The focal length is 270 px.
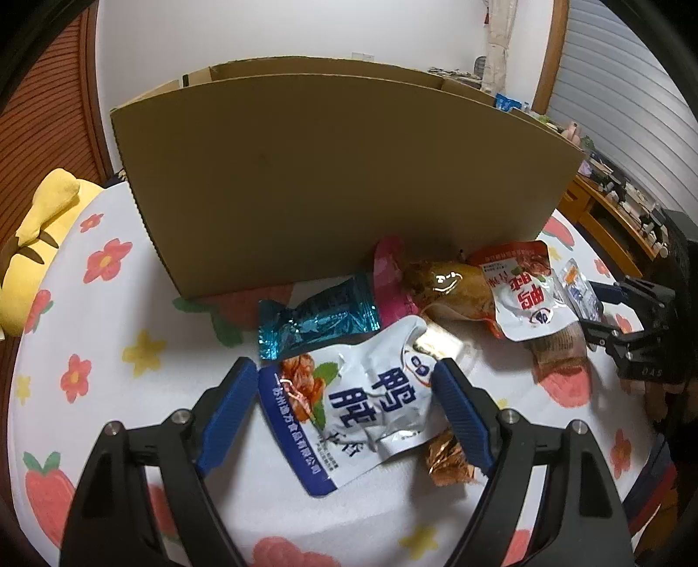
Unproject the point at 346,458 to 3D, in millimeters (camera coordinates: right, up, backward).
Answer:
(0, -76, -104)

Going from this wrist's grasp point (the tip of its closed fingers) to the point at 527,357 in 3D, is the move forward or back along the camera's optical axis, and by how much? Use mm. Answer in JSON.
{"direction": "forward", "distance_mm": 19}

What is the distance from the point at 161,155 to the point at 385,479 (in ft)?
0.555

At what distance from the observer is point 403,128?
98 millimetres

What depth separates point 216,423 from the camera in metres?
0.071

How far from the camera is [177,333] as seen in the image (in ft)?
0.439

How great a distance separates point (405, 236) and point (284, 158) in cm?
8.9

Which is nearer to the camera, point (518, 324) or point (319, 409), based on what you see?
point (319, 409)

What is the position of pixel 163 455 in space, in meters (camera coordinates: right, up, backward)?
(-0.051, -0.046, -0.051)

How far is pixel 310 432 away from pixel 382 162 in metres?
0.126

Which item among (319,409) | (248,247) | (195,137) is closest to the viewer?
(195,137)

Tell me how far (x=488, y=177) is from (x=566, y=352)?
0.131 meters

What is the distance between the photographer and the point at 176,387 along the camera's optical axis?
11.4 cm

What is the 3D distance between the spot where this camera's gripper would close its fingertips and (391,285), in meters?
0.048

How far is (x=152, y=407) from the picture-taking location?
4.07 inches

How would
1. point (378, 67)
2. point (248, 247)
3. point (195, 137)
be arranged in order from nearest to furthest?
1. point (195, 137)
2. point (248, 247)
3. point (378, 67)

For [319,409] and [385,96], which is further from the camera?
[319,409]

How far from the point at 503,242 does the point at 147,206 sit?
9.73 inches

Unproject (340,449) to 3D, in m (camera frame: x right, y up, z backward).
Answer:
(-0.003, -0.072, -0.106)

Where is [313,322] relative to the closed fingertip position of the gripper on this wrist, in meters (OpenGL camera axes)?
(-0.016, 0.019, -0.002)

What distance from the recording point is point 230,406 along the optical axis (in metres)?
0.083

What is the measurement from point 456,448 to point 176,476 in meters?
0.103

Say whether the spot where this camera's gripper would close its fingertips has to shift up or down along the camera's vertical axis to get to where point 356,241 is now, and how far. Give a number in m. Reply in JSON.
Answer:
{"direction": "up", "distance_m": 0.062}

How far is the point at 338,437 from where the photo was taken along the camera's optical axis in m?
0.105

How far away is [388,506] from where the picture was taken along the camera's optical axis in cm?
9.2

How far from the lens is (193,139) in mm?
78

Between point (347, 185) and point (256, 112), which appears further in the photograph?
point (347, 185)
